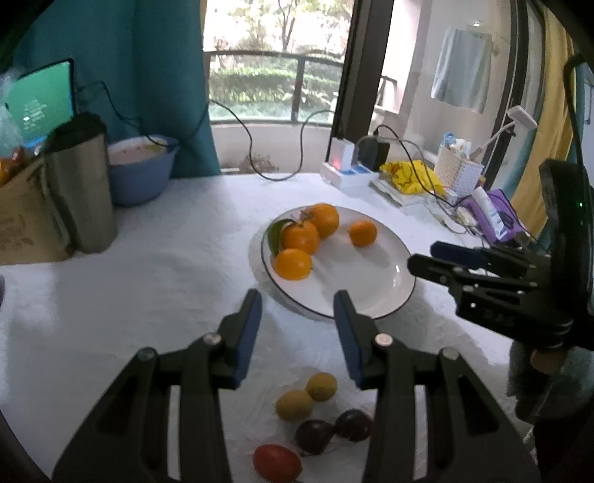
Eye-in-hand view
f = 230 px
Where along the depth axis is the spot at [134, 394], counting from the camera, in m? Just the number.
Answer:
0.047
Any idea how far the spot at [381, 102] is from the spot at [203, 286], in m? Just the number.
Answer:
2.388
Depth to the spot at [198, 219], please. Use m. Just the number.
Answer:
0.296
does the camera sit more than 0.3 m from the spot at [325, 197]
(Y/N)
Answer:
Y
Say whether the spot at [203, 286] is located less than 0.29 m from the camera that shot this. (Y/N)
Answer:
Y
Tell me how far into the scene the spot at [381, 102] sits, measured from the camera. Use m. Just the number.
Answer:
1.869
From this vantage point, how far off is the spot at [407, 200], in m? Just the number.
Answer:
0.391
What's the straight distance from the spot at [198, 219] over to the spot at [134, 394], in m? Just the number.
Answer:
0.274
